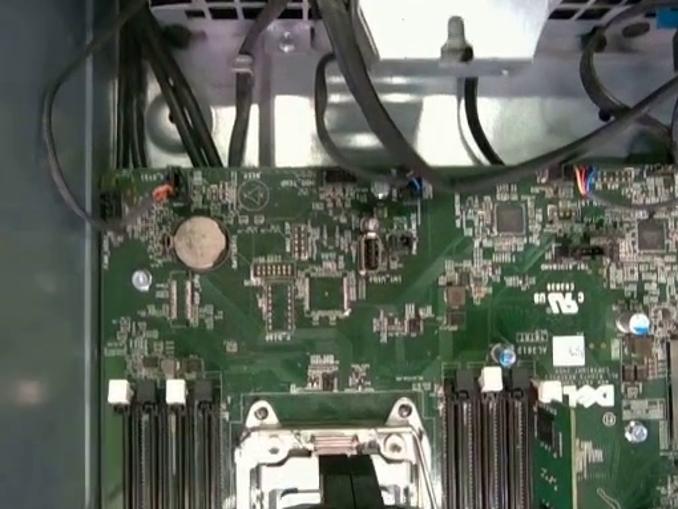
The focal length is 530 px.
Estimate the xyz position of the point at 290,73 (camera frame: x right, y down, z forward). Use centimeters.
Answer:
(-2.1, -7.7, 22.5)

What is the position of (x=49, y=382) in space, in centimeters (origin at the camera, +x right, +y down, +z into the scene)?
(-9.4, 4.2, 16.7)

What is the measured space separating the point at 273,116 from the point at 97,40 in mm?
73

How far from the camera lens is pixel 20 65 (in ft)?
0.499

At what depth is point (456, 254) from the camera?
21.2cm

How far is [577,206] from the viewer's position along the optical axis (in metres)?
0.216

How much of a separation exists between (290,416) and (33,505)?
9.0 cm

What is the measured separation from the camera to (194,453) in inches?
7.88

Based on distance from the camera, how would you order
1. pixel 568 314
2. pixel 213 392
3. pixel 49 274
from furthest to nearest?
pixel 568 314
pixel 213 392
pixel 49 274

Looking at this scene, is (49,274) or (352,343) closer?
(49,274)

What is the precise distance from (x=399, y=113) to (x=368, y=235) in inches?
2.45

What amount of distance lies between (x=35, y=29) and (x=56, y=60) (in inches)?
0.54

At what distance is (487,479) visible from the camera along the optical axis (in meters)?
0.205

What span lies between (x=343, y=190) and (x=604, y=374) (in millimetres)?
127

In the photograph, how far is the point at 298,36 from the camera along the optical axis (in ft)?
0.729

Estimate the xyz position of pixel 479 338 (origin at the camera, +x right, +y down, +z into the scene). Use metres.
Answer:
(0.055, 0.033, 0.211)

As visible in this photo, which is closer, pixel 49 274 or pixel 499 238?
pixel 49 274

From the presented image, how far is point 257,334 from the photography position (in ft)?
0.673

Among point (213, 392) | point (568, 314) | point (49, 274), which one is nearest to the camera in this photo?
point (49, 274)

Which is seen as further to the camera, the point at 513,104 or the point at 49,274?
the point at 513,104

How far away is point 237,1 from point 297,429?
0.166 m

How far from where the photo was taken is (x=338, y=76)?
225 mm

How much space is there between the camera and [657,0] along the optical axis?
20.4 cm
